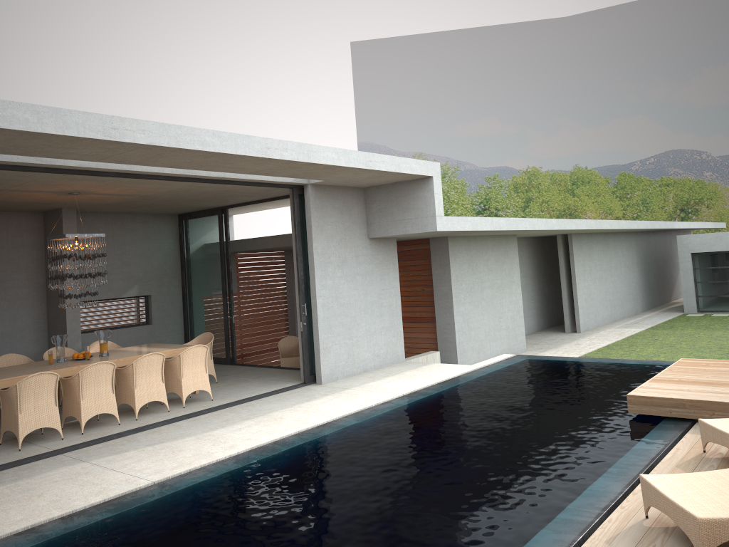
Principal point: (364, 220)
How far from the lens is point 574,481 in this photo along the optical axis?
204 inches

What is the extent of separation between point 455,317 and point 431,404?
5.28 metres

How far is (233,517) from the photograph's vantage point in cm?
494

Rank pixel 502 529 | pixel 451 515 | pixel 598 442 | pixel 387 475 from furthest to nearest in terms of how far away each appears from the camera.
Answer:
pixel 598 442
pixel 387 475
pixel 451 515
pixel 502 529

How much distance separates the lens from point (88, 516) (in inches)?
205

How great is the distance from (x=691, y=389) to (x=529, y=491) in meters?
3.06

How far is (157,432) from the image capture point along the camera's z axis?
778cm

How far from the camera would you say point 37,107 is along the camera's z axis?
560 centimetres

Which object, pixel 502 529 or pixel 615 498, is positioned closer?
pixel 502 529

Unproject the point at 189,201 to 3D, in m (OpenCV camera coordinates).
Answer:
(-3.24, -0.36, 11.63)

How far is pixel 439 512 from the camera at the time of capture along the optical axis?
4760 millimetres

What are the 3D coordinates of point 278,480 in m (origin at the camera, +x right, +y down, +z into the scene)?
(-0.78, 2.37, 5.74)

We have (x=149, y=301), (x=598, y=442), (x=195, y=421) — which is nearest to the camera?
(x=598, y=442)

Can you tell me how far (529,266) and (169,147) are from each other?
15236 millimetres

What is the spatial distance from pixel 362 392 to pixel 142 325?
234 inches

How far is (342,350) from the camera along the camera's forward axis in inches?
417

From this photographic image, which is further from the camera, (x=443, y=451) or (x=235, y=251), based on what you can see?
(x=235, y=251)

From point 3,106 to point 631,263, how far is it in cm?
2207

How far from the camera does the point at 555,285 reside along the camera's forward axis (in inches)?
839

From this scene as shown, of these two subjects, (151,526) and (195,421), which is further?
(195,421)

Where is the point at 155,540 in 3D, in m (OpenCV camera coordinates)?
(-1.53, 2.34, 4.60)

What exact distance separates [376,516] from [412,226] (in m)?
6.43

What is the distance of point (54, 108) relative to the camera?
5.72 metres
